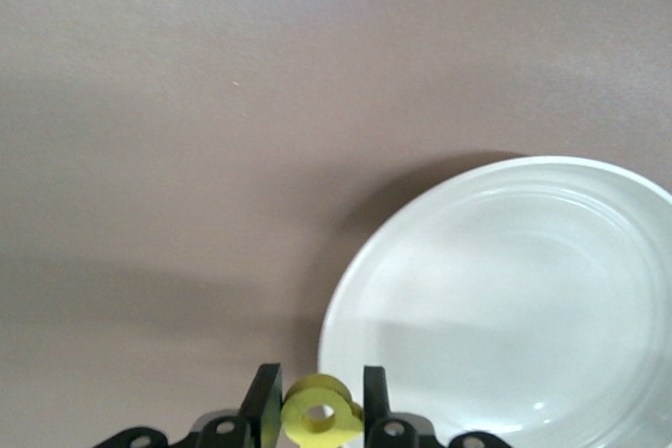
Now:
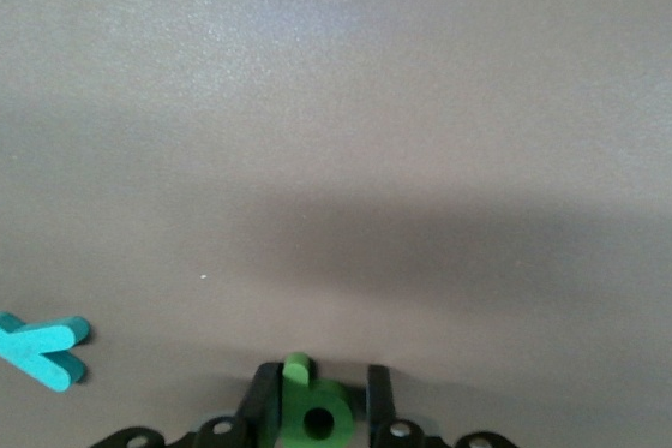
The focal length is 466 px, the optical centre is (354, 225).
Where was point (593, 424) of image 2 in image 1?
[47, 247]
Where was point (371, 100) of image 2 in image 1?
out of view
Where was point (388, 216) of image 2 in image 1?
out of view
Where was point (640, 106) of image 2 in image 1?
[15, 4]
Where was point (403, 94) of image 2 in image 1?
out of view
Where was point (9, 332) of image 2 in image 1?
out of view
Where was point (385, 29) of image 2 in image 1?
out of view
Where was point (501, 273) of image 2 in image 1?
out of view
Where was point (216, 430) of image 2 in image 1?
on the gripper
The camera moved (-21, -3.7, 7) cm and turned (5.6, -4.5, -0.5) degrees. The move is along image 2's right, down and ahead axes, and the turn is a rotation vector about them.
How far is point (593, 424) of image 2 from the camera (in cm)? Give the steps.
Match in image 1: (47, 247)
Lens distortion: small
With the camera's turn undone = (47, 247) rotated by (-5.6, 4.5, 0.5) degrees = (94, 288)
Shift in x = 94 - 593 = -499 px
Pixels from centre = 94 - 354 = -260 px
Depth = (focal length × move right - pixels from centre × move ahead) / shift = (466 × (-21) - (-260) × 7) / (-499) = (-9786 - (-1820)) / (-499) = -7966 / (-499) = 16.0 cm
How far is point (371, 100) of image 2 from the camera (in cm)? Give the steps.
Match in image 1: out of view, so can't triangulate
Estimated depth ≈ 14.0 cm
